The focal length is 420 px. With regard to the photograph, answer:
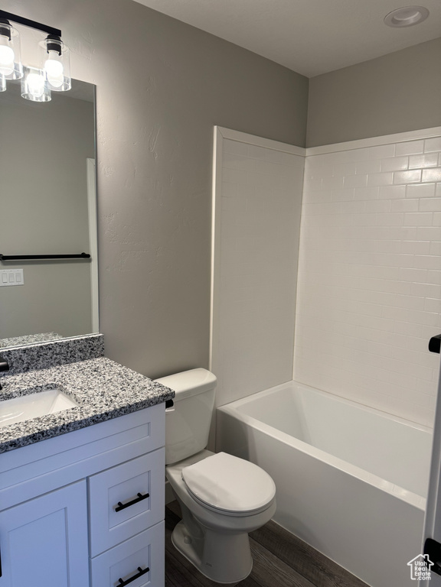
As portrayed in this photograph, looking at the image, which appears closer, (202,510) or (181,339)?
(202,510)

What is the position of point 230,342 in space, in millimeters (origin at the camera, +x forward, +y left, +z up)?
(2609, -59, -306)

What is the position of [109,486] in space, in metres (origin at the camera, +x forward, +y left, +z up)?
(1.40, 0.37, -0.65)

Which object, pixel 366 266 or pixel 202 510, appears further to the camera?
pixel 366 266

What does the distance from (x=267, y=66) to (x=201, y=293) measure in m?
1.45

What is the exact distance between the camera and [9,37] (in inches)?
58.5

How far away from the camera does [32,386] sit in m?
1.56

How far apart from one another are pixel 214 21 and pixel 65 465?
211 cm

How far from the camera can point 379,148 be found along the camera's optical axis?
2520mm

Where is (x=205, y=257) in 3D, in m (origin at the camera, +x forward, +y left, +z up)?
(2.40, 0.09, 0.21)

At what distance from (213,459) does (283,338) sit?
3.81 ft

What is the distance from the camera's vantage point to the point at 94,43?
5.90 feet

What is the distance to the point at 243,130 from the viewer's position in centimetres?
250

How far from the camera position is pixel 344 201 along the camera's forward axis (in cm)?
273

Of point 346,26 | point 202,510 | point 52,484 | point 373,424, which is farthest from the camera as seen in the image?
point 373,424

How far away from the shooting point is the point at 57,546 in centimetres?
129

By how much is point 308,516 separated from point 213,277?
53.1 inches

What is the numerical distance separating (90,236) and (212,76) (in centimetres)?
114

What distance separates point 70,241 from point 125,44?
0.93m

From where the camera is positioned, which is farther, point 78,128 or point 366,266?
point 366,266

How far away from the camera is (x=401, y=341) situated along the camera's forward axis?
8.20ft

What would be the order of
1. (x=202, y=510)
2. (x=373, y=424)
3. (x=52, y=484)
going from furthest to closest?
1. (x=373, y=424)
2. (x=202, y=510)
3. (x=52, y=484)

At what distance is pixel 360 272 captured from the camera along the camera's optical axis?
267 cm
